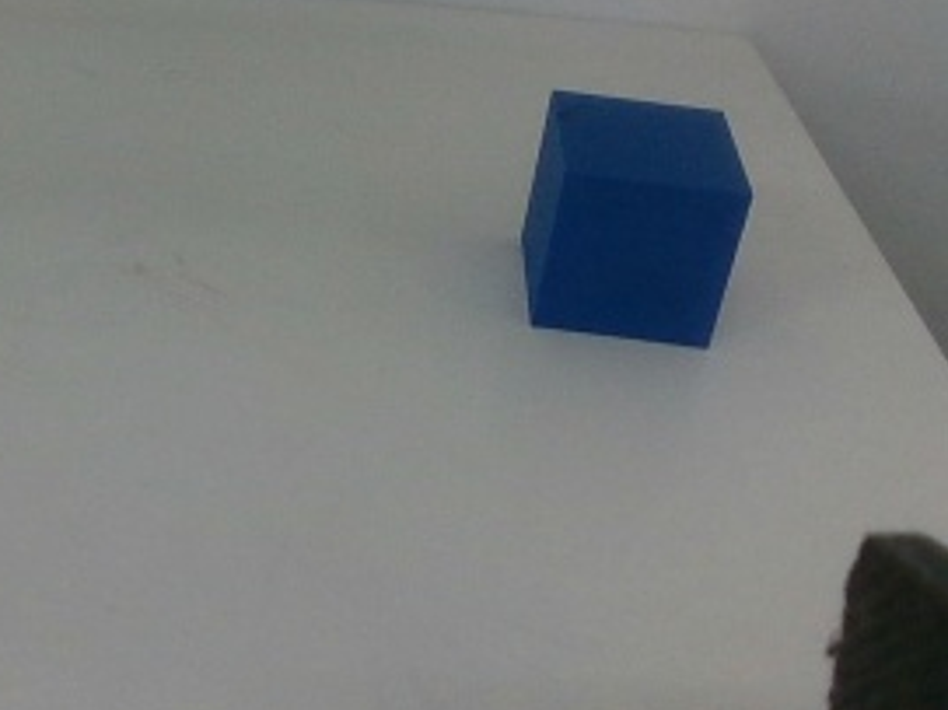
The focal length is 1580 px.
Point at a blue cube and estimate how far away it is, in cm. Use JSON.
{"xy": [627, 215], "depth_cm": 43.2}
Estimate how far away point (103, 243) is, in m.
0.47
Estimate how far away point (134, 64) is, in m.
0.57
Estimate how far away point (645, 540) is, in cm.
38.2
